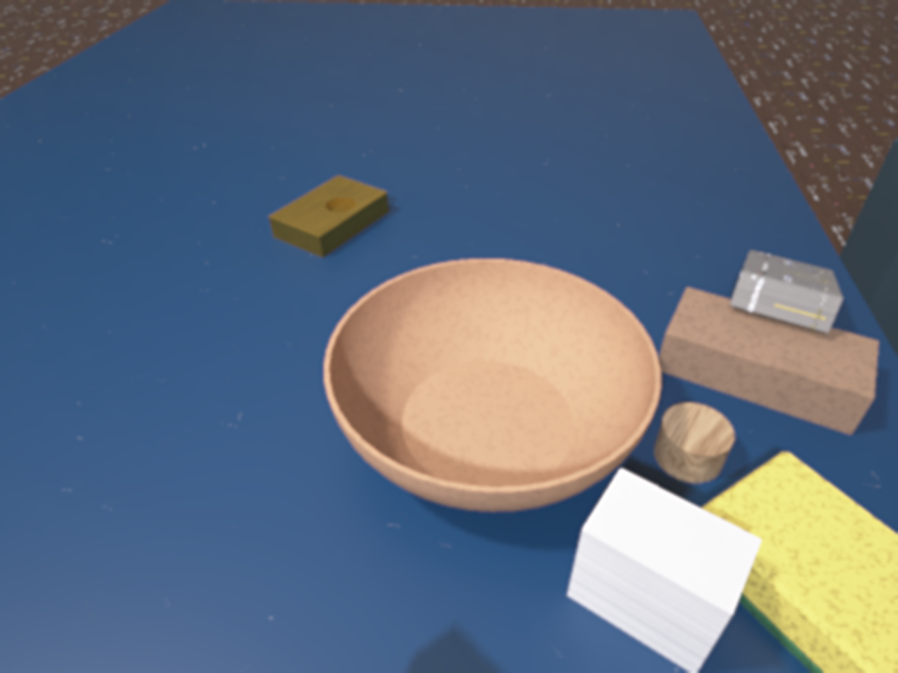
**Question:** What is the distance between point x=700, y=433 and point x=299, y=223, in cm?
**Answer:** 31.8cm

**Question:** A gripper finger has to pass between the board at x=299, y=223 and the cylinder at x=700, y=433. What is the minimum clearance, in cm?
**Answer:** 27.2cm

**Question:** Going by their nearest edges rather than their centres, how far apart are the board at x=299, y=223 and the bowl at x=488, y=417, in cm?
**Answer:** 12.2cm

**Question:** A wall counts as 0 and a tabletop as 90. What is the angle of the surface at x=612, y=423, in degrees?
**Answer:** 42°

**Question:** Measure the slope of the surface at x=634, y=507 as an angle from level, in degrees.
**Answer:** 0°

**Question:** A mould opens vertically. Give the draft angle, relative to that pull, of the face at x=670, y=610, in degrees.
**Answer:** 0°

